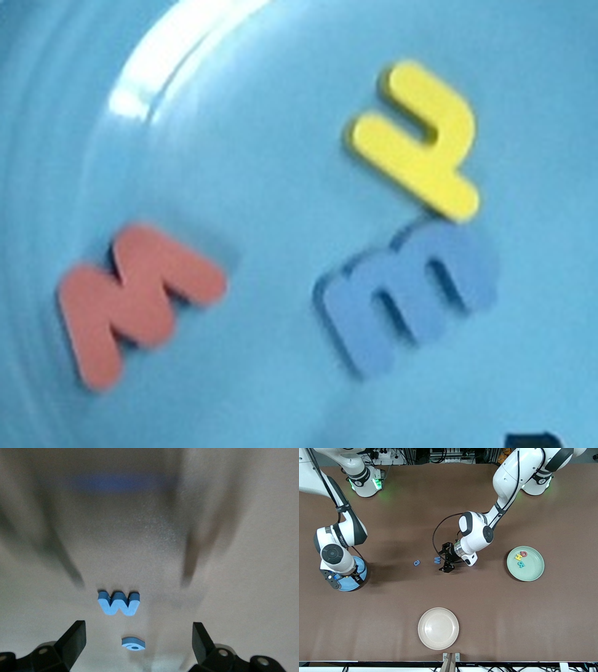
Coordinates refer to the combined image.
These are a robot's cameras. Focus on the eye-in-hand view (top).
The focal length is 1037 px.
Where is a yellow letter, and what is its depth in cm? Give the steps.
Location: (412, 150)
Edge pixels: (399, 184), (464, 96)
Size in pixels = sqrt((464 - 399)^2 + (184 - 96)^2) = 109 px
Real size ≈ 2.4 cm
Depth = focal length * real size / size in pixels = 1037 * 2.4 / 109 = 22.8 cm
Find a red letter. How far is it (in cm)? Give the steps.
Location: (137, 308)
Edge pixels: (70, 346), (188, 249)
Size in pixels = sqrt((188 - 70)^2 + (346 - 249)^2) = 153 px
Real size ≈ 3.1 cm
Depth = focal length * real size / size in pixels = 1037 * 3.1 / 153 = 21.0 cm
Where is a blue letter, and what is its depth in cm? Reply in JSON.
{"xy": [406, 289], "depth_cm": 22.8}
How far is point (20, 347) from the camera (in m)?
0.21
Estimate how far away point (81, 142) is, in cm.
21.9
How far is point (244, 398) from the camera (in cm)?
22.4
